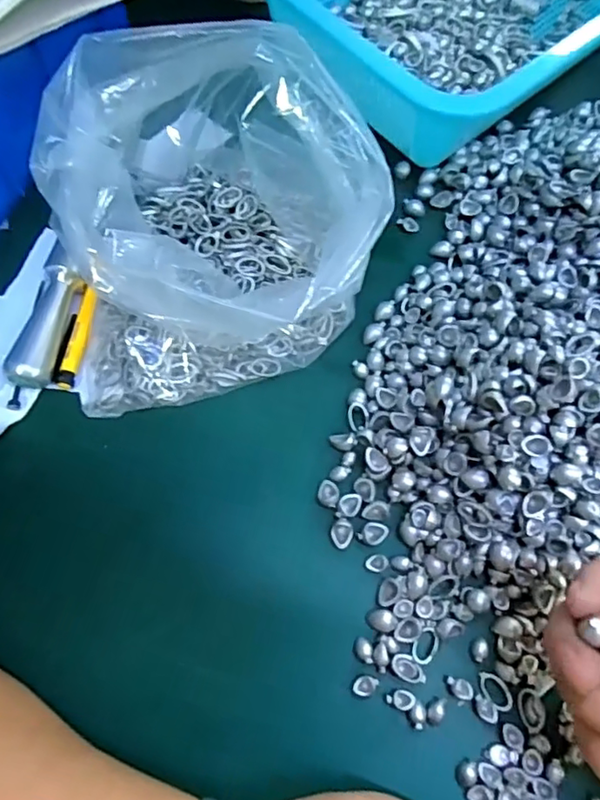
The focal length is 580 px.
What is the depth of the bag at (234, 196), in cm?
27.9
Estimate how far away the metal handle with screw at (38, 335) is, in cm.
29.2
